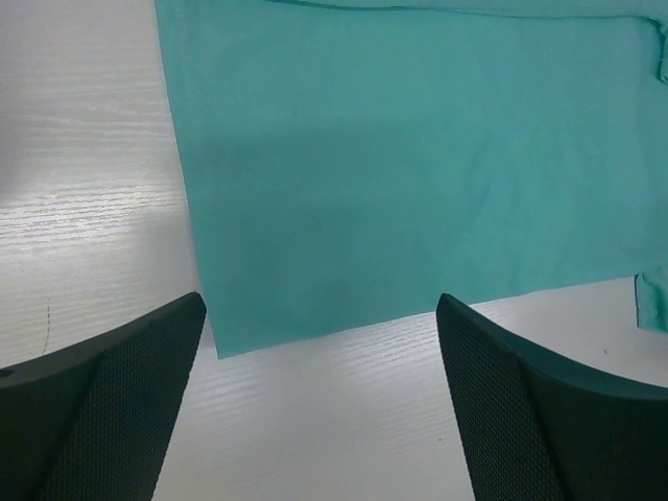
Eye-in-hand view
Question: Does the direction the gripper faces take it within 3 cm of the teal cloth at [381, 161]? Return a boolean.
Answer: false

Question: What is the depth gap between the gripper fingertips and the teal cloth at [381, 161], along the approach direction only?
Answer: 13.6 cm

